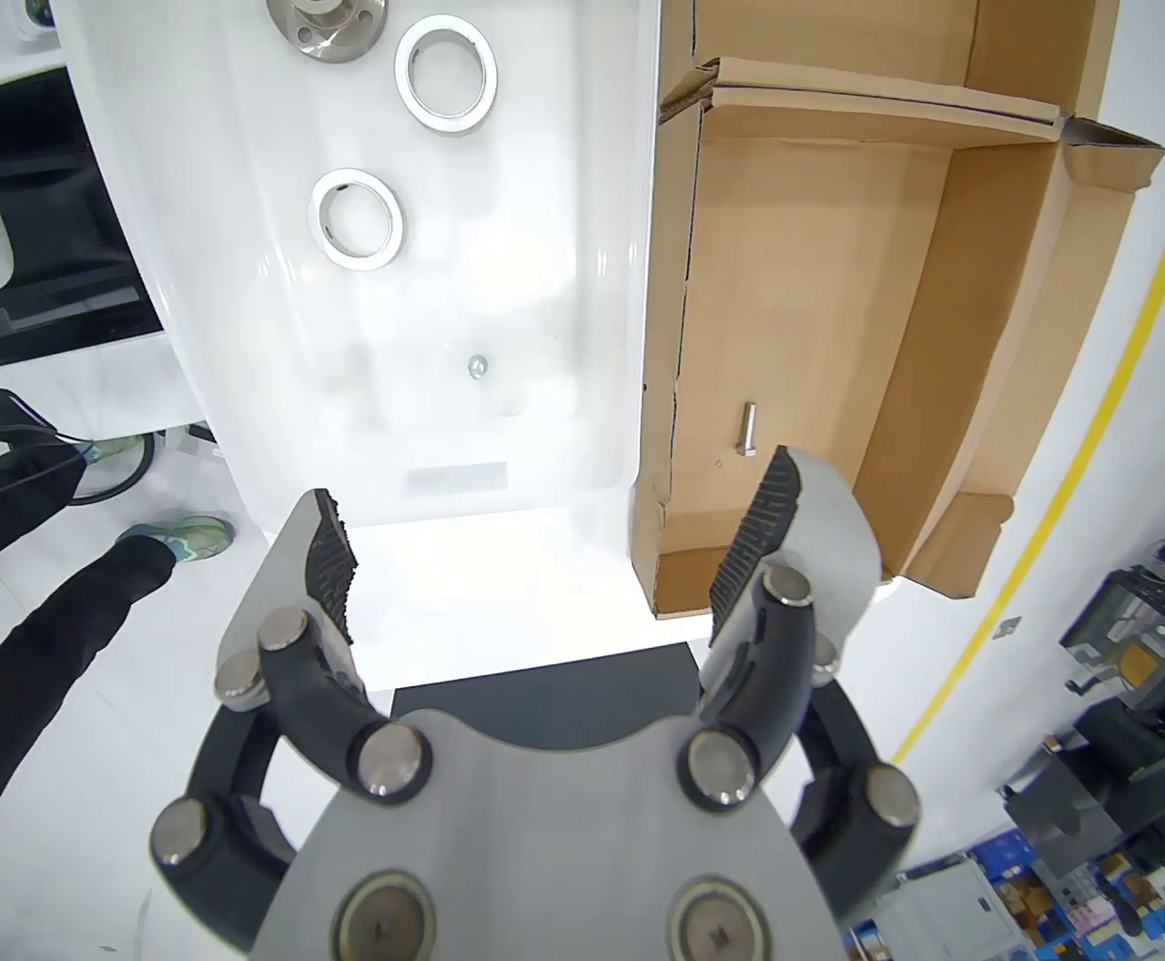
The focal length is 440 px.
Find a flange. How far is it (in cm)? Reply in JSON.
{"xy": [329, 22], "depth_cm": 18.8}
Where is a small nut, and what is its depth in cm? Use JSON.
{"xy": [479, 365], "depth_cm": 28.4}
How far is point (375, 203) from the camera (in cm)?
23.7
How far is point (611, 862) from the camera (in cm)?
5.0
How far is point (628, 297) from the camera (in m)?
0.188
